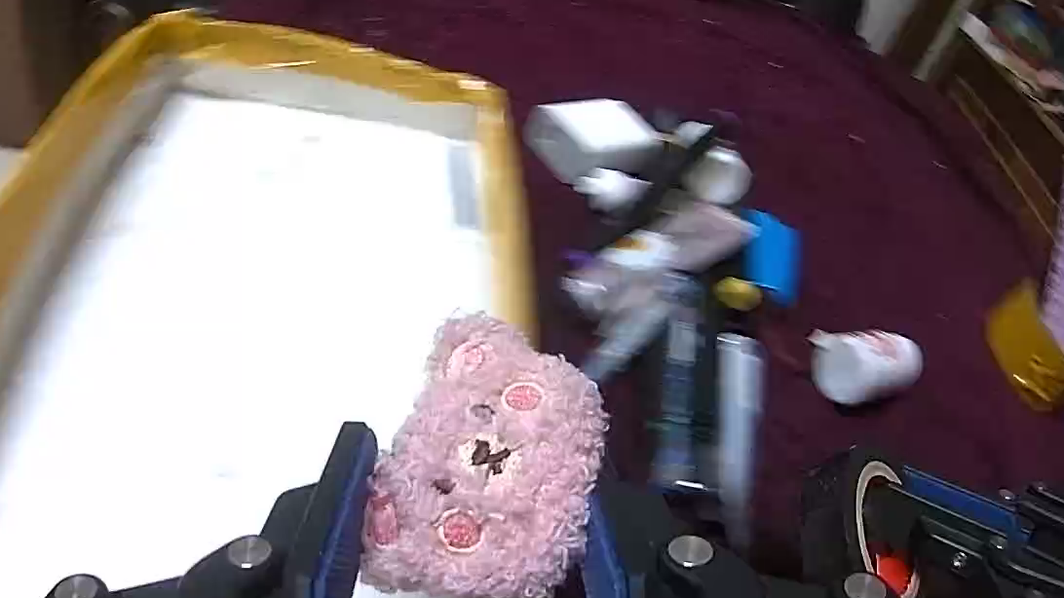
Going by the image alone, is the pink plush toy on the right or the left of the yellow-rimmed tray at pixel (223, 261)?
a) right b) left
a
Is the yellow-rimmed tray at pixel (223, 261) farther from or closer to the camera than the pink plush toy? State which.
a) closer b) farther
b
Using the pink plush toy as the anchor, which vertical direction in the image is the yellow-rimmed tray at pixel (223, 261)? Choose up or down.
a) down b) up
b
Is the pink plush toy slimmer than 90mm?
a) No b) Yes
b
